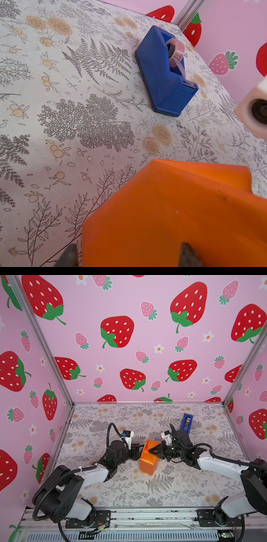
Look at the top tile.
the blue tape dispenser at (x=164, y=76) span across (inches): 3.1
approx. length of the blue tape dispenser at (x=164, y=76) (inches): 6.5
